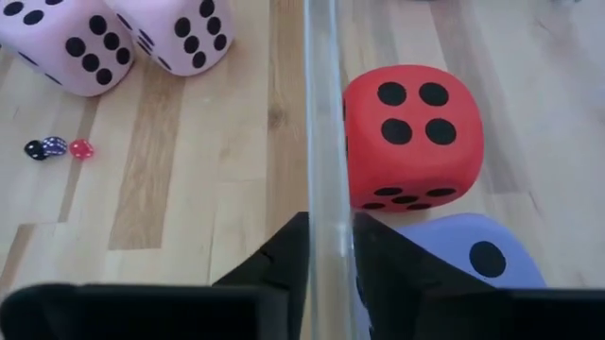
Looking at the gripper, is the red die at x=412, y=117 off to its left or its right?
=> right
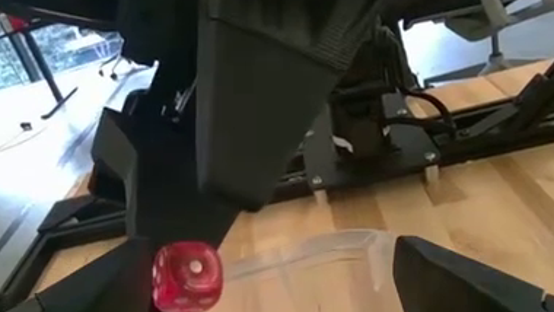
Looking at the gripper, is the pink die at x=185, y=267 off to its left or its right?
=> left
